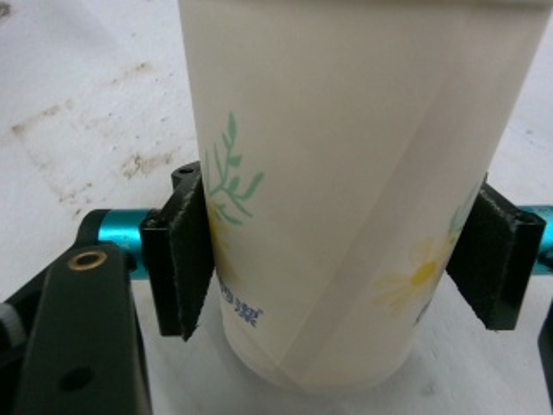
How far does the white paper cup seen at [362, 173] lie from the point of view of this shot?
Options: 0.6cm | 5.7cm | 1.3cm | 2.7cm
5.7cm
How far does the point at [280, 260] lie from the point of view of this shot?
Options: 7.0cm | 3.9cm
7.0cm
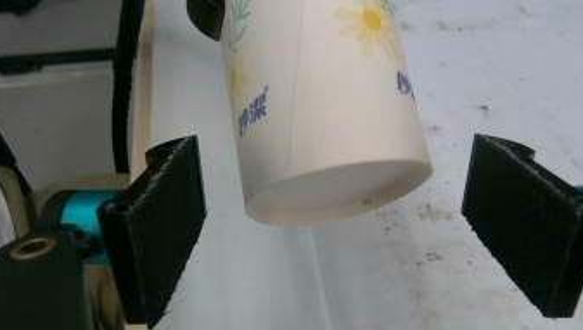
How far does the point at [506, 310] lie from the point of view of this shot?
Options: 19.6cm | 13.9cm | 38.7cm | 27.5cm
19.6cm
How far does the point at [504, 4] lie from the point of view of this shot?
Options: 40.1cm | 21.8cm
40.1cm
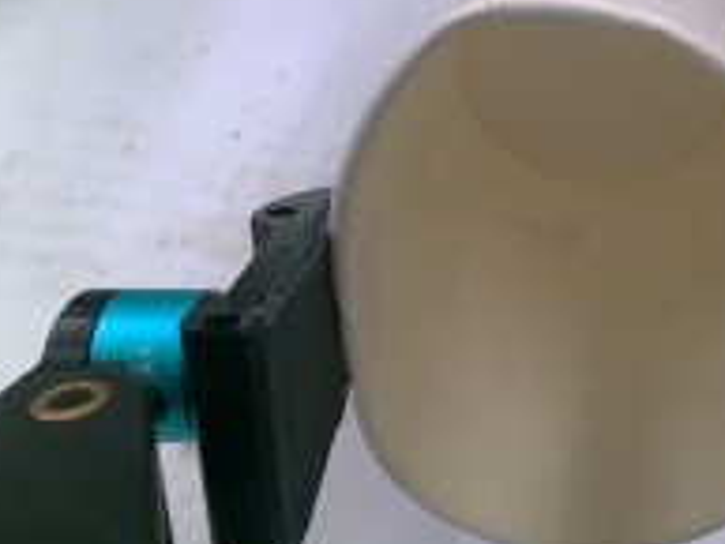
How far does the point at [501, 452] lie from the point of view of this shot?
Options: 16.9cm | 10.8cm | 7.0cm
10.8cm
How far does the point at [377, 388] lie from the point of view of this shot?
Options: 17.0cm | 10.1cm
10.1cm
